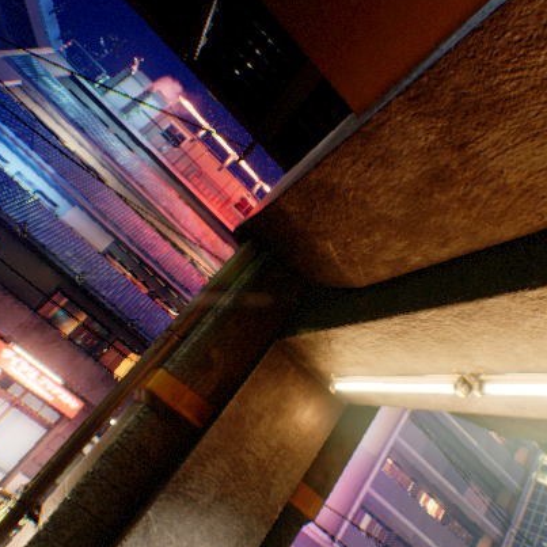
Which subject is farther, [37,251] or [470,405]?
[37,251]

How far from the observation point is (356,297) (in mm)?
5044

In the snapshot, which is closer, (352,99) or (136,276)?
(352,99)

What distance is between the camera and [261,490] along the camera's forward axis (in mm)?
5555

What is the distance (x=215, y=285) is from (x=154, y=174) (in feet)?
64.4

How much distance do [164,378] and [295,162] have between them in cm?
456

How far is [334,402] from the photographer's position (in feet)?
20.7

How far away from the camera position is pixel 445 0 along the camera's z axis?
3392 mm

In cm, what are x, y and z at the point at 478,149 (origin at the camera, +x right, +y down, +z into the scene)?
(143, -84, 308)

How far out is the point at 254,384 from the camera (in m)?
5.86

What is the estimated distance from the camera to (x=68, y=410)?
1659 centimetres

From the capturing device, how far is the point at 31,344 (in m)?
15.8

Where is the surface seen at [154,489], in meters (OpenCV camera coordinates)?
(-1.53, 2.79, 5.37)

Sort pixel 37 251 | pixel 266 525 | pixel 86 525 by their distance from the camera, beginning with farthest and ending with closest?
pixel 37 251 > pixel 266 525 > pixel 86 525

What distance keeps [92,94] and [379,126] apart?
84.6ft

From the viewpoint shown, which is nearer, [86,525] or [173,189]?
[86,525]

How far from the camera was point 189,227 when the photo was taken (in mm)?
23988

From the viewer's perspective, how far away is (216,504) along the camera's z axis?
528 centimetres

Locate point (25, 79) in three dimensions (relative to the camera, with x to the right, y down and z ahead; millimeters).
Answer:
(-11696, -9002, 22071)

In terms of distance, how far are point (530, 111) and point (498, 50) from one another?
1.35 feet

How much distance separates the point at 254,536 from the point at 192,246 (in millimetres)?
20228

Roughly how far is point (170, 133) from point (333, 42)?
87.4ft

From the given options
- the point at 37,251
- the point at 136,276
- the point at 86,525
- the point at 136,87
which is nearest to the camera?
the point at 86,525
